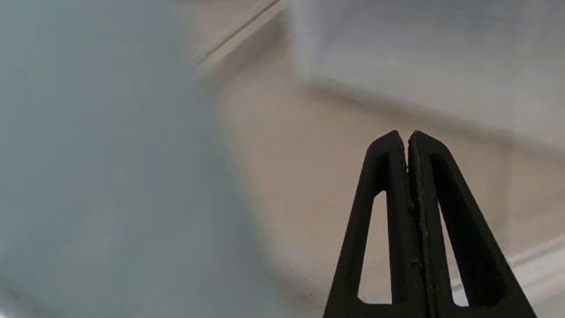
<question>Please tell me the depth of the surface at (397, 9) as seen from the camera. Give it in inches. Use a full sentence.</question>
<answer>Relative to the camera, the surface at (397, 9) sits at a depth of 18.8in.</answer>
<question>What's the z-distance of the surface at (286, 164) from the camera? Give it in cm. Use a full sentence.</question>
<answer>From the lens, the surface at (286, 164) is about 44.6cm away.</answer>
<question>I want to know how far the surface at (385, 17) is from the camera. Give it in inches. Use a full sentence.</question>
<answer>Looking through the camera, the surface at (385, 17) is about 18.6in away.</answer>
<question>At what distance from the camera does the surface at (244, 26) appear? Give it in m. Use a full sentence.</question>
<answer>From the lens, the surface at (244, 26) is about 0.538m away.</answer>
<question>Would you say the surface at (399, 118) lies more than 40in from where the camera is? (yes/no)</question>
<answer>No</answer>
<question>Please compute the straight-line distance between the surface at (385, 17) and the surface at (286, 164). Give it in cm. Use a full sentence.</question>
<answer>distance from the surface at (385, 17) to the surface at (286, 164) is roughly 16.6cm</answer>
